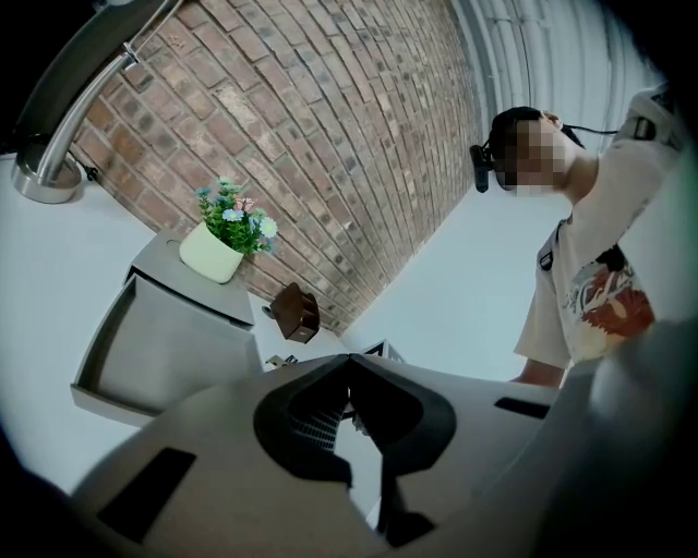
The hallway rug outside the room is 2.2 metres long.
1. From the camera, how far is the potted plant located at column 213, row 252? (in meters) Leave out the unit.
0.25
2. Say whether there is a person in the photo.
Yes, there is a person on the right side.
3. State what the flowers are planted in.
The flowers are in a pale, light-coloured pot.
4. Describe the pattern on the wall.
Reddish-brown brickwork
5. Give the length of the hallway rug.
2.2 metres
